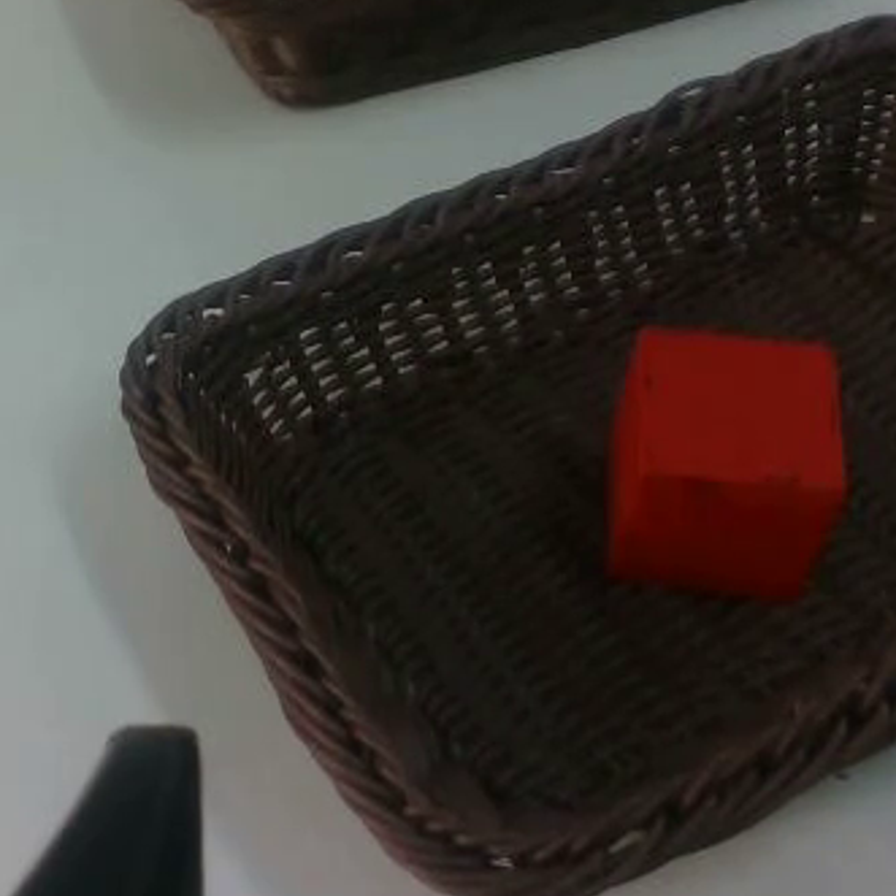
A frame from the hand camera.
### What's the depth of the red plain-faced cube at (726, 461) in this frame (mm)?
The red plain-faced cube at (726, 461) lies at roughly 415 millimetres from the camera.

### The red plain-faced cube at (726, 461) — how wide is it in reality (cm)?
For the red plain-faced cube at (726, 461), the width is 6 centimetres.

